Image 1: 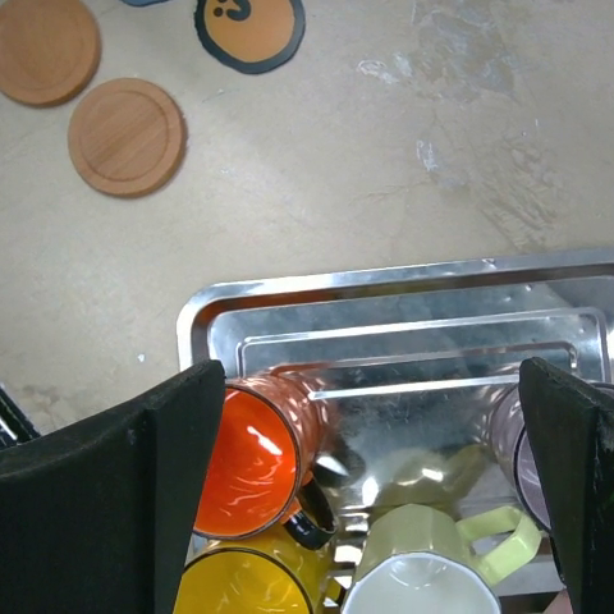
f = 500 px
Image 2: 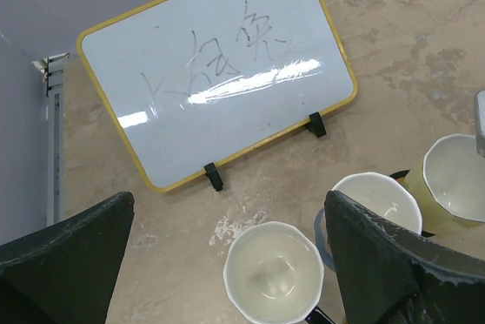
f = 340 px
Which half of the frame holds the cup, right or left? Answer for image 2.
Right

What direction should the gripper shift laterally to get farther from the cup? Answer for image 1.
Left

